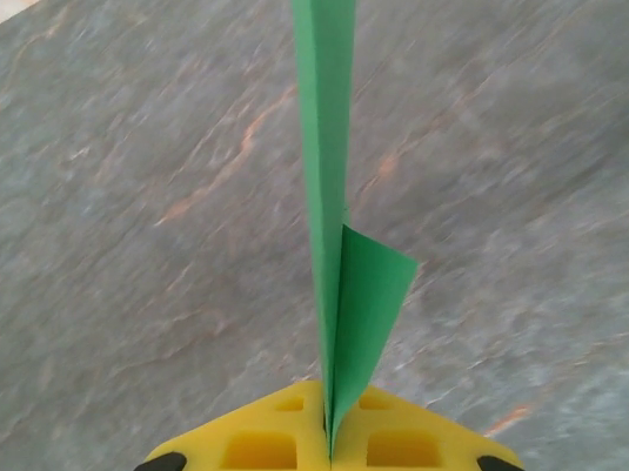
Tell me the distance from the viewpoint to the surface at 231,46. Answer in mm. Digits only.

389

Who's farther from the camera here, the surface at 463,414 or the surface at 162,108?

surface at 162,108

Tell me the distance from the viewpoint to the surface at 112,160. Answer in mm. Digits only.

401

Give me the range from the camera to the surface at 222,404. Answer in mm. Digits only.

305

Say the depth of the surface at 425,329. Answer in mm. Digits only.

274

